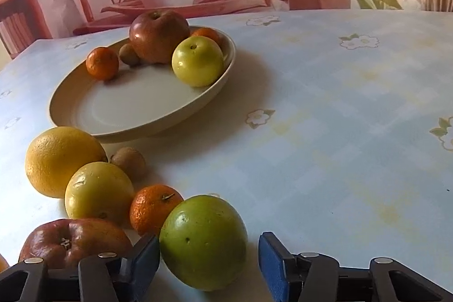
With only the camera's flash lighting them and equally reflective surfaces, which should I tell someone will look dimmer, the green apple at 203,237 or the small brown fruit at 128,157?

the small brown fruit

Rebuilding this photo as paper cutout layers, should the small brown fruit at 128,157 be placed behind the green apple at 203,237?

yes

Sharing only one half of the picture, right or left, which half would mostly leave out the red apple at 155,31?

right

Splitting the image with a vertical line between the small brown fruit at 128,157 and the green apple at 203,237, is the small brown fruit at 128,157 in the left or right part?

left

